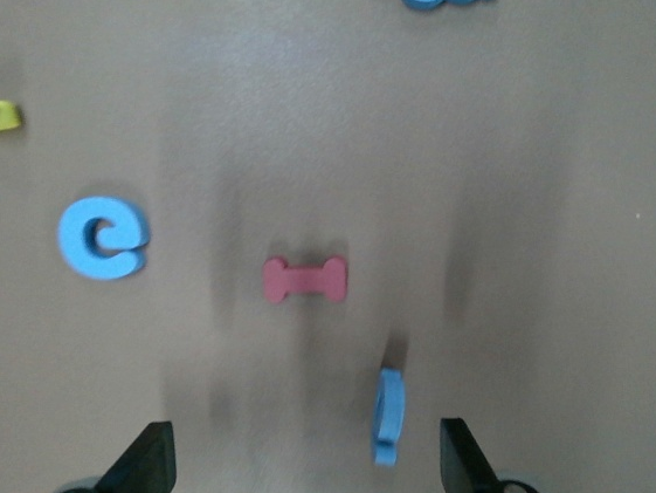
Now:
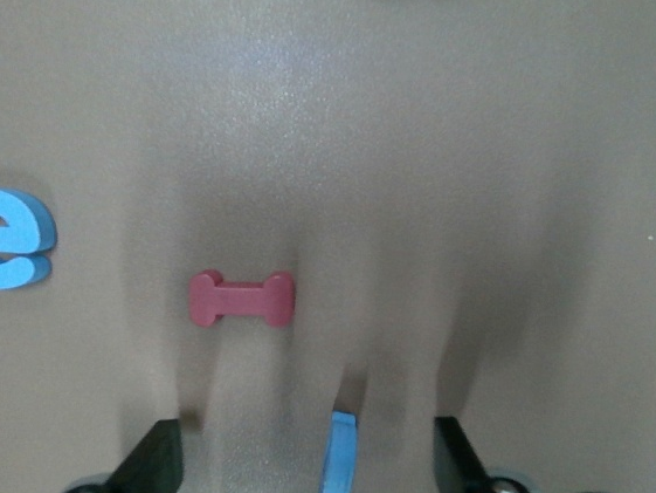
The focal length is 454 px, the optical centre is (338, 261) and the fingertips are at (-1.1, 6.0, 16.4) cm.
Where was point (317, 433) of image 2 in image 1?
[367, 389]
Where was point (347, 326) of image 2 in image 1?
[391, 299]
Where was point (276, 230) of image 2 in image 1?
[329, 222]
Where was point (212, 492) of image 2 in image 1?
[281, 440]
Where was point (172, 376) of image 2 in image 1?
[250, 345]
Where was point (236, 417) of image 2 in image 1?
[303, 377]
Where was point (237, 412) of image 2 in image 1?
[304, 373]
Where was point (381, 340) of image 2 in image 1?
[418, 309]
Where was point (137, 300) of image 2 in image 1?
[218, 283]
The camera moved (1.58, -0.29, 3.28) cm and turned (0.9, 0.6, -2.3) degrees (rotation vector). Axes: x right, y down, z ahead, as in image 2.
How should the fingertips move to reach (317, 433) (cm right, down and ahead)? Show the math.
Same point in image 1: (367, 389)
Lens distortion: small
Corrected for the turn = (367, 389) rotated by (-0.9, -0.6, 2.3) degrees = (357, 398)
Parallax in x = 357 - 317 = 40 px
Pixels from centre = 357 - 338 = 19 px
Depth = (focal length * move right - pixels from centre * move ahead) / parallax = (454 * 1.58 - 19 * 3.28) / 40 = (717.32 - 62.32) / 40 = 655 / 40 = 16.4 cm
Right of the camera = (x - centre x) * depth / focal length = (317 - 338) * 16.4 / 454 = -0.8 cm
Down from the camera = (y - centre y) * depth / focal length = (433 - 261) * 16.4 / 454 = 6.2 cm
From the fingertips = (right, down, depth) - fingertips = (-0.8, 6.2, 16.4) - (-1.1, 6.0, 16.4) = (0.3, 0.2, 0.0) cm
Between the fingers? yes
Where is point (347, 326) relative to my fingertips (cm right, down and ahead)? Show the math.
Same point in image 1: (391, 299)
Lens distortion: small
Corrected for the turn = (391, 299) rotated by (-0.9, -0.6, 2.3) degrees = (385, 308)
Parallax in x = 385 - 347 = 38 px
Pixels from centre = 385 - 338 = 47 px
Depth = (focal length * move right - pixels from centre * move ahead) / parallax = (454 * 1.58 - 47 * 3.28) / 38 = (717.32 - 154.16) / 38 = 563.16 / 38 = 14.8 cm
Right of the camera = (x - centre x) * depth / focal length = (347 - 338) * 14.8 / 454 = 0.3 cm
Down from the camera = (y - centre y) * depth / focal length = (326 - 261) * 14.8 / 454 = 2.1 cm
From the fingertips = (right, down, depth) - fingertips = (0.3, 2.1, 14.8) - (-1.1, 6.0, 16.4) = (1.4, -3.9, -1.6) cm
Between the fingers? no
